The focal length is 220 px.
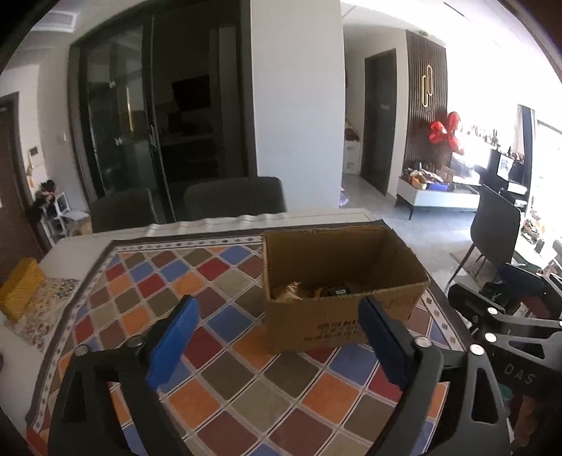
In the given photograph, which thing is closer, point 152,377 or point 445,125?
point 152,377

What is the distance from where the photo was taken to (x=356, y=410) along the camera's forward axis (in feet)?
0.737

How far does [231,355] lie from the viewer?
1.047 ft

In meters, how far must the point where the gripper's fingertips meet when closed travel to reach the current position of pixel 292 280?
0.285

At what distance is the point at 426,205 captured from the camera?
2016 millimetres

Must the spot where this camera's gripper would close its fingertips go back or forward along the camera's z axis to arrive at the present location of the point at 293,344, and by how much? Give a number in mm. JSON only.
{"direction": "forward", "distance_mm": 169}

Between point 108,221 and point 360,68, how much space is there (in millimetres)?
3807

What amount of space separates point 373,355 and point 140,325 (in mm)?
450

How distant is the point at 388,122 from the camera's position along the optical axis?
7.988ft

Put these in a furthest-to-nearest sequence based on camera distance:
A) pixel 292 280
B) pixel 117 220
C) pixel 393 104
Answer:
pixel 393 104 > pixel 117 220 > pixel 292 280

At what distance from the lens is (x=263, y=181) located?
744 mm

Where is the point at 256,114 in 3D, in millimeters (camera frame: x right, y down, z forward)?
(-133, -768, 1175)

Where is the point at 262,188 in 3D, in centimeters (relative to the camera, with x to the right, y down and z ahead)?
(-5.6, -17.4, 74.6)

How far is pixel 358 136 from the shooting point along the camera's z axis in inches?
125.25

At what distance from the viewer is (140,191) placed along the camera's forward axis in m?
0.770

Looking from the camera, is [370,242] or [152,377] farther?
[370,242]

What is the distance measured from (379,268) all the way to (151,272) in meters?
0.544

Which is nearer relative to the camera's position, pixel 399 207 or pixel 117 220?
pixel 117 220

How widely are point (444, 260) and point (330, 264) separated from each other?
1843 mm

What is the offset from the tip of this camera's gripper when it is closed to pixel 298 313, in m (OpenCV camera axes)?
(0.024, 0.055, 0.118)

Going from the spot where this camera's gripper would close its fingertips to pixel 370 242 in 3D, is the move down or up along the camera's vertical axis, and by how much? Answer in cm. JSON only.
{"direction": "up", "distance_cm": 2.6}

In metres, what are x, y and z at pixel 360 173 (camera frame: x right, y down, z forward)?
(1.429, -1.119, 3.441)

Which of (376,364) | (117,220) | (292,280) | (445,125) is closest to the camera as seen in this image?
(376,364)

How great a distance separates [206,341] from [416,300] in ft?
1.159

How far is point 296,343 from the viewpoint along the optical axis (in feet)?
0.979

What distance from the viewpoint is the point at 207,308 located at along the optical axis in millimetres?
406

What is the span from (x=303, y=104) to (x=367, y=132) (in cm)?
237.6
